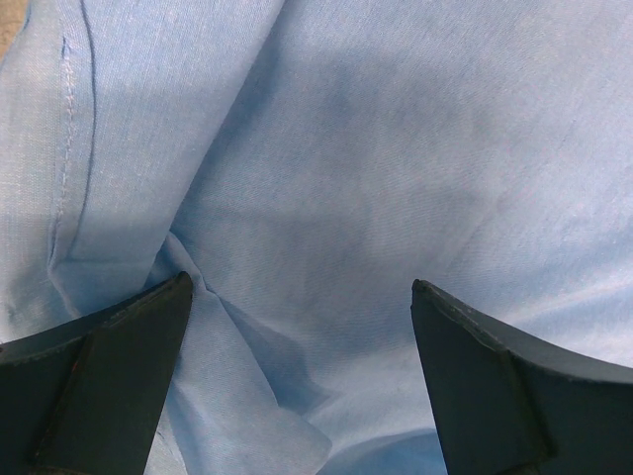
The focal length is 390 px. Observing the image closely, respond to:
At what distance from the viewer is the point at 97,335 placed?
8.8cm

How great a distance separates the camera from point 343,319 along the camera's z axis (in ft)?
0.565

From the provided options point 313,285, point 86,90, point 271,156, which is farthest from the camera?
point 313,285

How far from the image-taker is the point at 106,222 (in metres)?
0.123

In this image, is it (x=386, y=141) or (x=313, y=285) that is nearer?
(x=386, y=141)

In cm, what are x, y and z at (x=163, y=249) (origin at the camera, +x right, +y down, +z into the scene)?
(-5.7, 0.4, 14.5)

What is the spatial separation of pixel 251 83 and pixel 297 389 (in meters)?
0.135

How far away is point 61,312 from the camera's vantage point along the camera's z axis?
0.437 ft

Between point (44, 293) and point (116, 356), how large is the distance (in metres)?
0.059

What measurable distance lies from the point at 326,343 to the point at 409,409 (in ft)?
0.189

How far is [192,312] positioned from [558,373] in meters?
0.126

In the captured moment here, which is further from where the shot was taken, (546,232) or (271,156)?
(546,232)

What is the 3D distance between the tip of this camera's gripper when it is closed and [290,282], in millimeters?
13

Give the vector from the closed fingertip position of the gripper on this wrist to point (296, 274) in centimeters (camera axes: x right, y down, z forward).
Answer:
(-0.2, -0.3, 1.2)

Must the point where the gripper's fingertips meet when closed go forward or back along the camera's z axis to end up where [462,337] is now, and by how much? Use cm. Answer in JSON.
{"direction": "back", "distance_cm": 5.1}

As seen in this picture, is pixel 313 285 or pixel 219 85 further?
pixel 313 285

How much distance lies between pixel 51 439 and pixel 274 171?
99 millimetres

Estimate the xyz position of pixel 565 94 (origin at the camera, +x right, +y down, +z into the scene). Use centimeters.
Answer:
(9.5, -5.5, 14.5)

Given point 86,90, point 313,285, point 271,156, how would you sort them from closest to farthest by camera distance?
1. point 86,90
2. point 271,156
3. point 313,285

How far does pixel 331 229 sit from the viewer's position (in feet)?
0.506

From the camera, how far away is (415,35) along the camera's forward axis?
129mm

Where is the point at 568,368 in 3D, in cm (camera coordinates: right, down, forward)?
(4.4, 2.2, 6.6)

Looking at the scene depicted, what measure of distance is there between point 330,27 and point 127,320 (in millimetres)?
107

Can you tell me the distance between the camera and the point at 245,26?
11.3 cm

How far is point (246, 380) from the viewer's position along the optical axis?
16.8cm

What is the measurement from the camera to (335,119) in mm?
137

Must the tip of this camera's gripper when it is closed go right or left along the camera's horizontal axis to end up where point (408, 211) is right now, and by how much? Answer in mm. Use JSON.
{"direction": "right", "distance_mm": 43}
